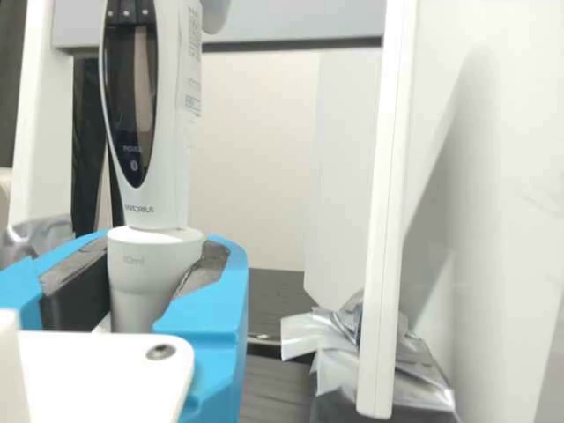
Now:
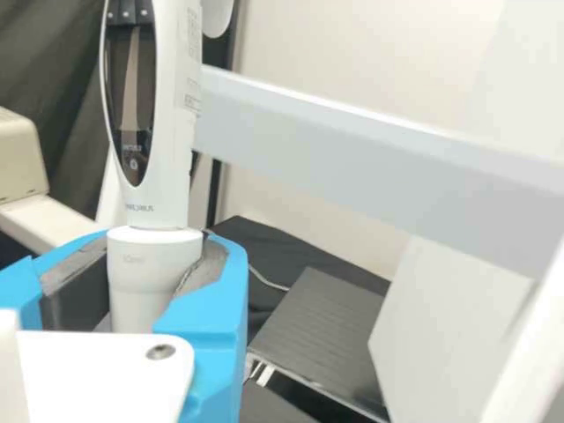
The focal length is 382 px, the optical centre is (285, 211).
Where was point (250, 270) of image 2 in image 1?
hidden
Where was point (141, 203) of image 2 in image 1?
moved
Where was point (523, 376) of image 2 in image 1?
[390, 100]
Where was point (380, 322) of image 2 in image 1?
[306, 262]
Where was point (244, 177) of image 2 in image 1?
hidden
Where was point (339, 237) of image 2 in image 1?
[256, 256]
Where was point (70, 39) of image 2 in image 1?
out of view
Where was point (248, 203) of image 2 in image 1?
hidden
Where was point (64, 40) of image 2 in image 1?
out of view
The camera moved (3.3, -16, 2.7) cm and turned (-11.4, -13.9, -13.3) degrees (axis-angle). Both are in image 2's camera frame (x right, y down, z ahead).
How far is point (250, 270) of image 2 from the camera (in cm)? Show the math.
Same point in image 1: hidden, so can't triangulate
Estimated depth ≈ 100.2 cm
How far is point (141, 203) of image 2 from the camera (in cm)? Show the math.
Same point in image 1: it moved, so can't triangulate
Estimated depth ≈ 10.7 cm
